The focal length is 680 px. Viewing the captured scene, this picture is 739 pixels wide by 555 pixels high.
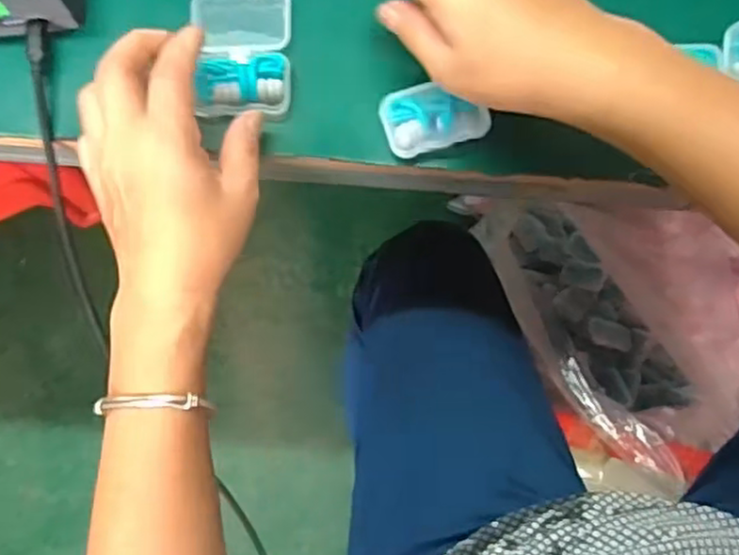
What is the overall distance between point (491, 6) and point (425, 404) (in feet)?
0.987

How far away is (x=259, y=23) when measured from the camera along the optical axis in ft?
1.356

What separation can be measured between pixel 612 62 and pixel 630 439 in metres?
0.373

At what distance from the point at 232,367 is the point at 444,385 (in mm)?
707

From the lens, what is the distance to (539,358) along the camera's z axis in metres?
0.641

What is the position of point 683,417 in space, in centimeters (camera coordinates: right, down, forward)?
(33.2, 15.1, 70.5)

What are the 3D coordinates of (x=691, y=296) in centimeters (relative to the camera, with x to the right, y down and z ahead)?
(47.7, 3.3, 101.0)

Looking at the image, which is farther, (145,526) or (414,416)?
(414,416)

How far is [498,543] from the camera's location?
42.3 centimetres

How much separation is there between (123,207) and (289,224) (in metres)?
0.831

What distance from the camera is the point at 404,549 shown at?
465mm

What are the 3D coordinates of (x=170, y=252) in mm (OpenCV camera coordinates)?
(-95, -10, 332)

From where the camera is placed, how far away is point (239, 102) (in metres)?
0.394

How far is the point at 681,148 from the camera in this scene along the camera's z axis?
0.301 metres

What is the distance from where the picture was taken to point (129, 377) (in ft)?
1.085

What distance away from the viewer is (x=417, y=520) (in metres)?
0.473

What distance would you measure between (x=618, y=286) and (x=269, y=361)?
23.63 inches

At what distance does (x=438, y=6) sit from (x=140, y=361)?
0.701 feet

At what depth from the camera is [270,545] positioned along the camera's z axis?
1014mm
